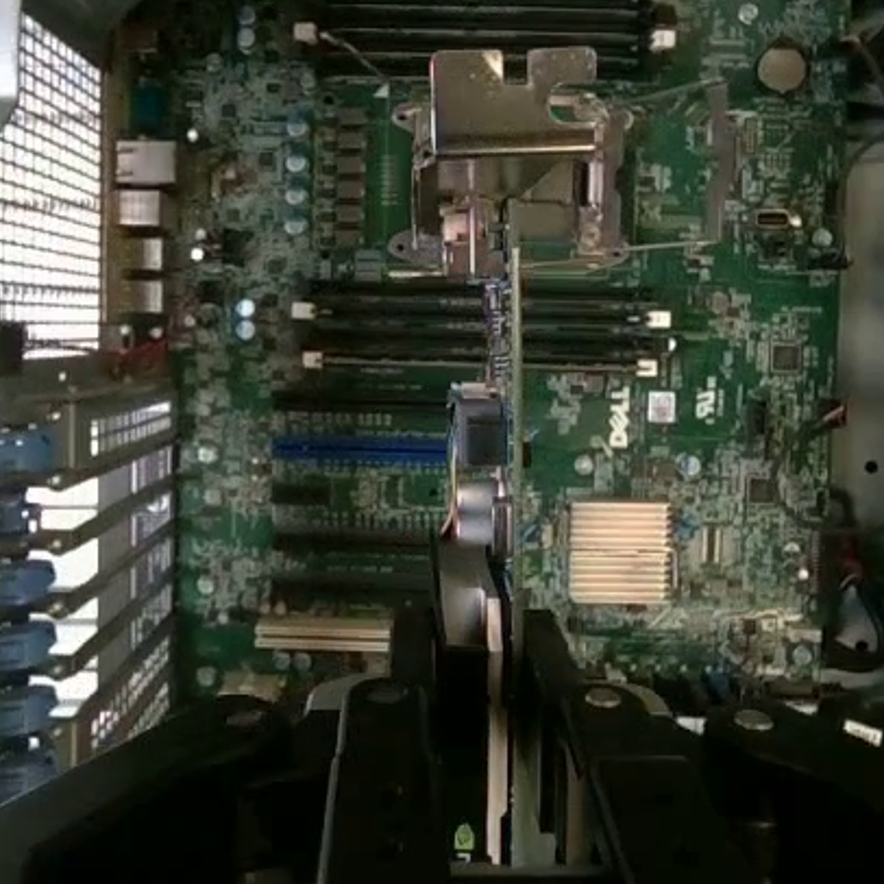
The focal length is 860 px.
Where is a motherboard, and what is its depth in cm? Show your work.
Location: (676, 329)
Opposite edges: (170, 335), (835, 335)
Apparent size = 835 - 170 = 665 px
Physical size ~ 28.6 cm
Distance from the camera = focal length * physical size / apparent size = 860 * 28.6 / 665 = 37.0 cm
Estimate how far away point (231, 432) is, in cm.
37.6
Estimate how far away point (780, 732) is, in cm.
9.8
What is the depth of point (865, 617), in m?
0.374
